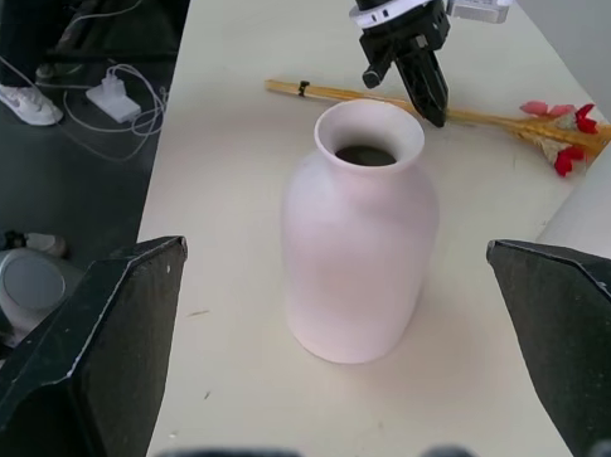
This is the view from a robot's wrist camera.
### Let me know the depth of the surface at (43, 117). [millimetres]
Around 1545 millimetres.

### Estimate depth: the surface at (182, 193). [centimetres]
About 37.6 centimetres.

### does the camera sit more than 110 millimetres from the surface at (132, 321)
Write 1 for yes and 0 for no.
0

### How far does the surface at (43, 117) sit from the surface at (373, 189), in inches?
I get 64.0 inches.

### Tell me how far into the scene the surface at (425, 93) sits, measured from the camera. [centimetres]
It's roughly 40.0 centimetres from the lens.

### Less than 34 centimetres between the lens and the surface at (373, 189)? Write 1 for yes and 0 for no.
1

